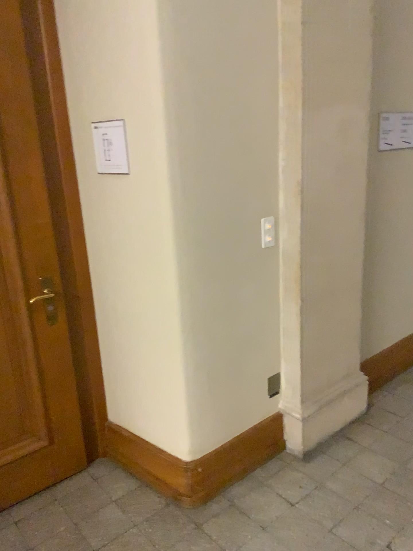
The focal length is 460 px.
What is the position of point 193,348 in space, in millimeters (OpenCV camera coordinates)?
(-53, 351, 2021)

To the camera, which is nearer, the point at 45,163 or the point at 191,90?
the point at 191,90

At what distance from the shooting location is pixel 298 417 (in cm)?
238

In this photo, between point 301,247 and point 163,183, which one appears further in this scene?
point 301,247

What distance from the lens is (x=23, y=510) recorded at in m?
2.15

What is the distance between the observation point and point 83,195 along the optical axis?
7.01 feet

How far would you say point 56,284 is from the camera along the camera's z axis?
7.07 feet

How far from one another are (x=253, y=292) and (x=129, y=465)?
3.68ft

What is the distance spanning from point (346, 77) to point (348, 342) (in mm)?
1387

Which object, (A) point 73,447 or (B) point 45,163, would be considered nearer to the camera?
(B) point 45,163

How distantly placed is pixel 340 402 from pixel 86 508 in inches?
56.8

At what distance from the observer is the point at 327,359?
8.17ft

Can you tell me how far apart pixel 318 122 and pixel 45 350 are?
1678mm

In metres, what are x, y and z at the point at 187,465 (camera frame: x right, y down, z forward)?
(-0.09, 0.91, 2.12)

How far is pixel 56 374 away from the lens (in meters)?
2.22

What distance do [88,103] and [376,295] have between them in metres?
2.00

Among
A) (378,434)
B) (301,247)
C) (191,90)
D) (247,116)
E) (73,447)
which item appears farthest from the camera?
(378,434)

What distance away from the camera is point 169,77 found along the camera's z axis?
66.8 inches

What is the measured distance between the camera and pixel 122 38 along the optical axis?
5.72 feet

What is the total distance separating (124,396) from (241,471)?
697 mm

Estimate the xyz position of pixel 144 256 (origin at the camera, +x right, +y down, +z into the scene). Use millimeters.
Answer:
(-262, -57, 1947)

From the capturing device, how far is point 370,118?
2641 mm

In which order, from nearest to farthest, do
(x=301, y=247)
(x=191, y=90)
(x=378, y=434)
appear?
(x=191, y=90) → (x=301, y=247) → (x=378, y=434)
